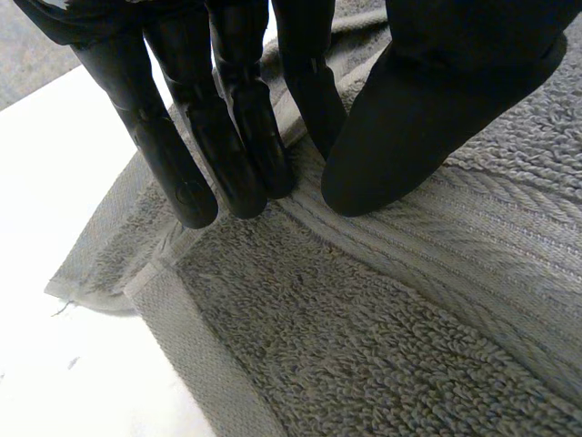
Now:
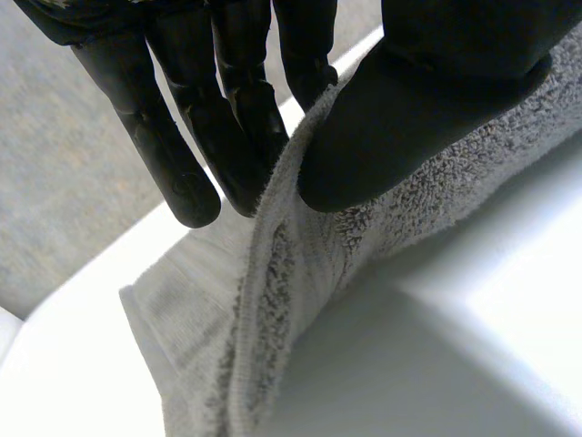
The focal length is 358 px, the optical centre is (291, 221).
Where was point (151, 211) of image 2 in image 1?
[41, 88]
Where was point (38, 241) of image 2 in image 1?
out of view
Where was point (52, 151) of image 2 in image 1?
out of view
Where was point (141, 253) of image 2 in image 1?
[21, 132]
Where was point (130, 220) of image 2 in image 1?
[14, 95]
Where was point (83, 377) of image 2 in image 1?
out of view
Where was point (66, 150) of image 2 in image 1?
out of view
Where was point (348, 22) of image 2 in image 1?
out of view
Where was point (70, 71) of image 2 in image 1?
out of view
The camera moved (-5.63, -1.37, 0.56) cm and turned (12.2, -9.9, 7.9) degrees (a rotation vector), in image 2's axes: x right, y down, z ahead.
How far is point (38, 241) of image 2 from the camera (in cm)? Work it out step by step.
Match in image 1: out of view, so can't triangulate
Estimated depth: about 59.7 cm
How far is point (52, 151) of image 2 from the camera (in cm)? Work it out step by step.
Match in image 1: out of view, so can't triangulate
Estimated depth: about 57.0 cm
